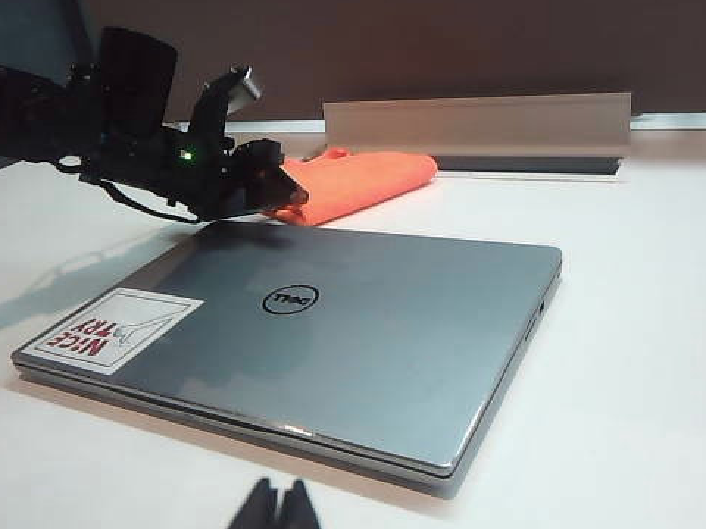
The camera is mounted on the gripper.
Operator: Need to know if point 577,110 is further from the camera than the white-and-red sticker at 112,329. (Y/N)
Robot: Y
Operator: Along the viewing direction, how far away is point 166,522?
Robot: ~32.5 cm
Operator: Determine the distance from point 339,388 to point 166,522.
Robot: ~10.8 cm
Operator: Tell me if point 696,515 is nearer to the camera than 20 cm. (Y/N)
Robot: N
Operator: Give me the depth of point 321,468.
Robot: ~34.2 cm
Operator: If I'm looking through this camera, how far away is point 339,388?
Robot: ~36.9 cm
Operator: What's the camera depth reading for point 9,346?
Robot: ~50.4 cm
Operator: Could you estimate how far point 622,329 is from the camera?
Robot: ~41.2 cm
